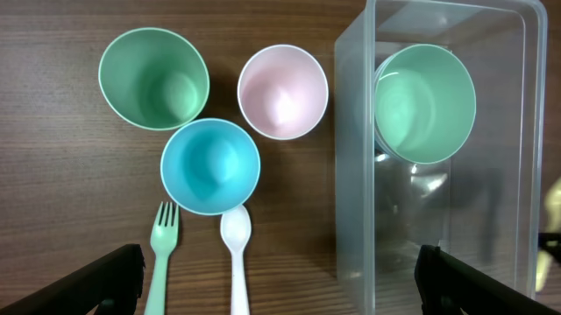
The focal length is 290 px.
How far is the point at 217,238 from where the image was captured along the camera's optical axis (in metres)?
0.310

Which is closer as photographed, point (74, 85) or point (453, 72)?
point (74, 85)

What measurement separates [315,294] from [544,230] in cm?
35.8

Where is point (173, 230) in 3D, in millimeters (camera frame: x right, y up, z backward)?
(-110, -75, -292)

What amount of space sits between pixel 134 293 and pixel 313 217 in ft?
0.846

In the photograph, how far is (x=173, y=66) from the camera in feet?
0.892

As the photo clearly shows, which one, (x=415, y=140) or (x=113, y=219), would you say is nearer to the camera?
(x=113, y=219)

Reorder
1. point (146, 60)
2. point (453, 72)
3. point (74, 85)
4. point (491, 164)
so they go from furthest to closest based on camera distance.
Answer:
point (491, 164), point (453, 72), point (74, 85), point (146, 60)

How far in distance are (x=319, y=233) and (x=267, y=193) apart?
79 mm

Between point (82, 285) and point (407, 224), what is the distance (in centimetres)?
36.4

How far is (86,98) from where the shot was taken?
27.5 cm

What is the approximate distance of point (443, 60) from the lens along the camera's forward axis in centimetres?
29.4

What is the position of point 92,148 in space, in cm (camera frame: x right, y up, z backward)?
(-18.6, 1.0, -27.8)

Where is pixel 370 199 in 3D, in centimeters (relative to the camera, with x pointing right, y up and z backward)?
(7.6, -3.5, -24.2)

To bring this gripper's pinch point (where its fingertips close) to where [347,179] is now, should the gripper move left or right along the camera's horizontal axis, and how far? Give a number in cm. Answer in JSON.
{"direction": "right", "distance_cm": 7.0}

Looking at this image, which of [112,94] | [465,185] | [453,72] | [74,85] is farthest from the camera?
[465,185]

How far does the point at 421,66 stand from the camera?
309 mm

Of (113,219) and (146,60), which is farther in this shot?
(113,219)

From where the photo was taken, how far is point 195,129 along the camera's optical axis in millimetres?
237

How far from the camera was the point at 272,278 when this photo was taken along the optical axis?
326mm

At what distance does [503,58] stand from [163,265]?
422 mm

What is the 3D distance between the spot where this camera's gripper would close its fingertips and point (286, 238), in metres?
0.239

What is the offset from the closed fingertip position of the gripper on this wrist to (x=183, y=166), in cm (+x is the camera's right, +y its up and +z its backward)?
(-9.0, 2.6, -17.0)

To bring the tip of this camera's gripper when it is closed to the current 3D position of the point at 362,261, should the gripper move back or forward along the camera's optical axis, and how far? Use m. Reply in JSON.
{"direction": "forward", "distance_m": 0.159}

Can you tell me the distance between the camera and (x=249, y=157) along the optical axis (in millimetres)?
253

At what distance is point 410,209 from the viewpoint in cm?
36.1

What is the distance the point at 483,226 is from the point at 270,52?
323 mm
